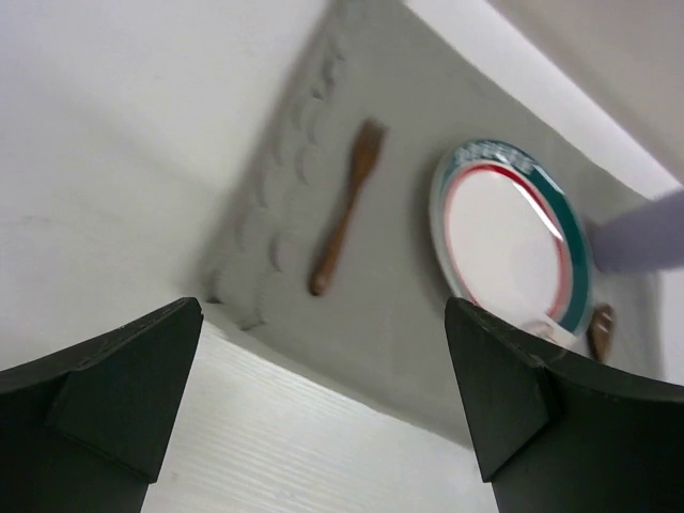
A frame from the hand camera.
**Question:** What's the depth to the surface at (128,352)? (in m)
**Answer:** 0.101 meters

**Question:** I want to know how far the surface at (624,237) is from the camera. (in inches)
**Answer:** 16.6 inches

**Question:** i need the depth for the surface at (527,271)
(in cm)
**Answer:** 38.8 centimeters

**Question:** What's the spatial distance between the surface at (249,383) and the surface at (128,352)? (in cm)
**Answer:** 16.0 centimeters

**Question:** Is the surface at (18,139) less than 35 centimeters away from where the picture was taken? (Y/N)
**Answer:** Y

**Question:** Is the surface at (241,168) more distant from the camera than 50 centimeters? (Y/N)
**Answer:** N

